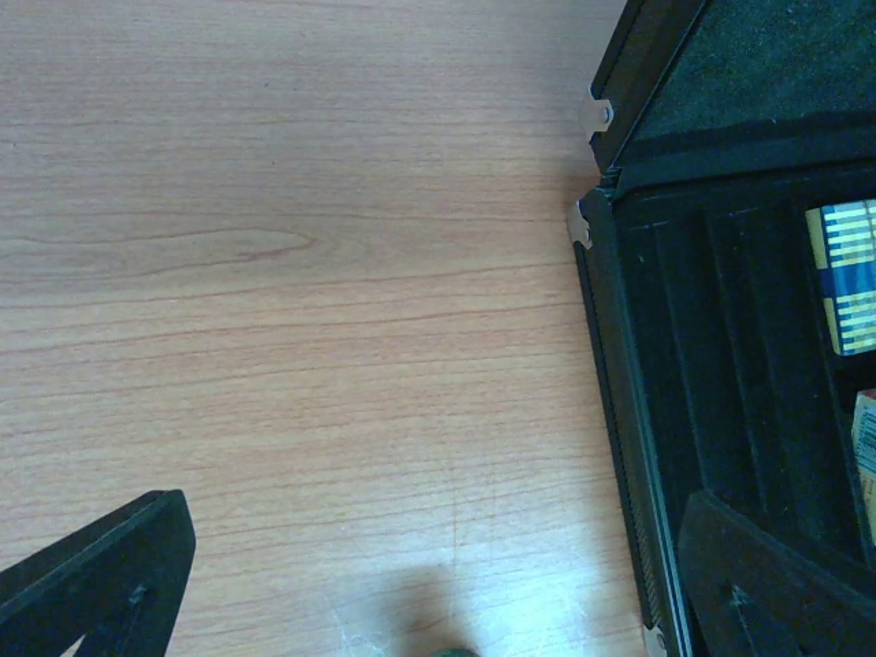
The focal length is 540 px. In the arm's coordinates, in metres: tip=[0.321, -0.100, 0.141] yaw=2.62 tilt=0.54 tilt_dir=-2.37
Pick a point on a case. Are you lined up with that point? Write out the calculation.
Case: pixel (728, 115)
Where the gripper would land: (383, 440)
Error right in the image ≈ 0.120 m
Error up in the image ≈ 0.122 m
Image right, in the arm's axes = (cos(yaw), sin(yaw)) = (cos(2.62), sin(2.62)) = (-0.867, 0.498)
Image up, in the arm's axes = (-sin(yaw), cos(yaw)) = (-0.498, -0.867)
Move = error right · image right + error up · image up = 0.120 · (-0.867, 0.498) + 0.122 · (-0.498, -0.867) = (-0.165, -0.046) m
Target = tip + move = (0.321, -0.100) + (-0.165, -0.046) = (0.156, -0.146) m
Distance to move = √((-0.165)² + (-0.046)²) = 0.171 m
Lined up (within 0.02 m)? 0.171 ≥ 0.02, so no
